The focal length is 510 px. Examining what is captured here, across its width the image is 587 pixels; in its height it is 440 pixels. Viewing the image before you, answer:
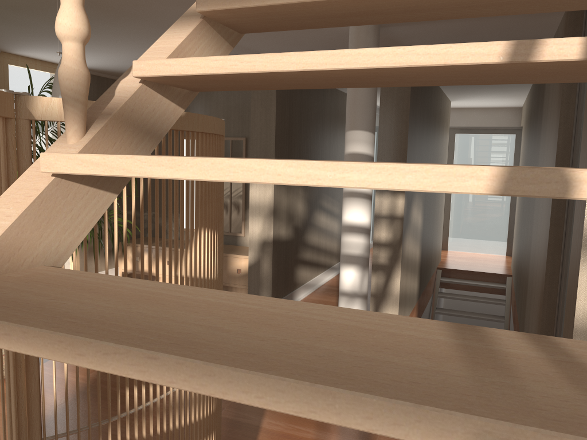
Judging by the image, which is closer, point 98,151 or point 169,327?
point 169,327

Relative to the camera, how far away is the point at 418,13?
1.07 m

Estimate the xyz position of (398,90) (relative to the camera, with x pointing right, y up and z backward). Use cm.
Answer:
(87, 107, -419)

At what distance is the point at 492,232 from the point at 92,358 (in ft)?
28.6

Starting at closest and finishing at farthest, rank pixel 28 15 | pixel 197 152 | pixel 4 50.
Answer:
pixel 197 152, pixel 28 15, pixel 4 50

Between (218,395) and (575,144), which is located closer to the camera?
(218,395)

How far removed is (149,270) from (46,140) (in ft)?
1.34

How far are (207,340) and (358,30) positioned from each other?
10.3ft

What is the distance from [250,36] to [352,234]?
5.43 ft

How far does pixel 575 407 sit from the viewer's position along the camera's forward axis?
367mm

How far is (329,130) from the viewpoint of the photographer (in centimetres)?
610

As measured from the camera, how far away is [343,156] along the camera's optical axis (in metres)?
6.72

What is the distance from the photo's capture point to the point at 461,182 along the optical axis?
0.54 meters

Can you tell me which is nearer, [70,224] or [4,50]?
[70,224]

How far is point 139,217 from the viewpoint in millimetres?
6563

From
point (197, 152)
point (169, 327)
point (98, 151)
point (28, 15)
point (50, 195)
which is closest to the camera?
point (169, 327)

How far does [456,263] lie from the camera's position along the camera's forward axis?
7629 millimetres

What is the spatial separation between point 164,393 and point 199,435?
28 centimetres

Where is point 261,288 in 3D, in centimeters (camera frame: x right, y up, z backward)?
(-30, -65, -485)

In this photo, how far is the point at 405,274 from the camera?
4602 mm

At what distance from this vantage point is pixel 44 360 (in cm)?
372

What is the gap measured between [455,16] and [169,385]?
0.98m

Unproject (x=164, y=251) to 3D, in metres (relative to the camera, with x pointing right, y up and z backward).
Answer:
(-0.34, -0.08, -1.35)
